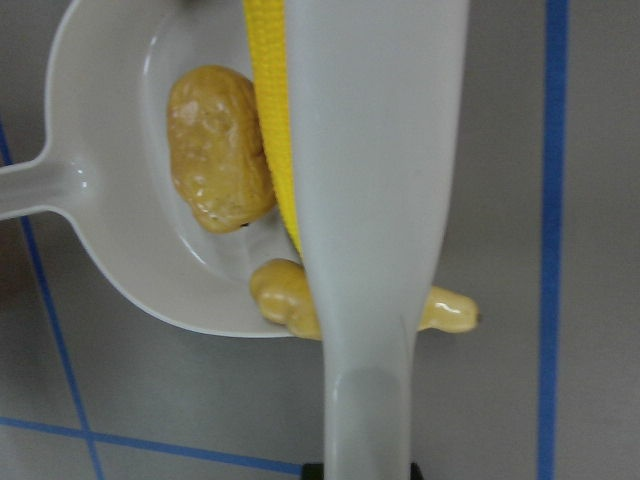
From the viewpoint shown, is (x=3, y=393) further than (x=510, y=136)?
Yes

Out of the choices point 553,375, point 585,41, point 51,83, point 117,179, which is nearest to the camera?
point 585,41

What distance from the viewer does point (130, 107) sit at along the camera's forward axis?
297 mm

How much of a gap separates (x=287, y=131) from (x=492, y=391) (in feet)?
0.671

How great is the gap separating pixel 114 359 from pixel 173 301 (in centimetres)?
15.3

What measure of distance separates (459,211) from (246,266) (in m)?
0.144

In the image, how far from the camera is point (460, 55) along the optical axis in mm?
107

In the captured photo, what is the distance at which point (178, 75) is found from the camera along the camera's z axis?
293 millimetres

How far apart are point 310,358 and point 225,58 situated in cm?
20.2

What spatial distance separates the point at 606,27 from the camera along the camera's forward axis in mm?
210

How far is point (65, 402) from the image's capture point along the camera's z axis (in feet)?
1.426

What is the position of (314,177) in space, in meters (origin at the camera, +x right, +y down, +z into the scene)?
(-0.002, -0.014, 0.106)

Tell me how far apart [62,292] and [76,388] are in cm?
9.7

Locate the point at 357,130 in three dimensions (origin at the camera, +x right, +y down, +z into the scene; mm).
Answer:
(8, -24, 101)

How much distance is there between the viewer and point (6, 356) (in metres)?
0.446

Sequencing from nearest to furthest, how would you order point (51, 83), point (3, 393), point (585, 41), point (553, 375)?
1. point (585, 41)
2. point (51, 83)
3. point (553, 375)
4. point (3, 393)

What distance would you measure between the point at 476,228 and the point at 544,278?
0.045 m

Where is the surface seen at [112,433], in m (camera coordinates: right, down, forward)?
(-0.191, 0.179, 0.423)

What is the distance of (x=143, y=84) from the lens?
0.297m

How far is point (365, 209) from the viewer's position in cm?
10.5

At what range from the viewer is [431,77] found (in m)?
0.101

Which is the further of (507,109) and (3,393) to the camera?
(3,393)

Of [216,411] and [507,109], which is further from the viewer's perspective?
[216,411]
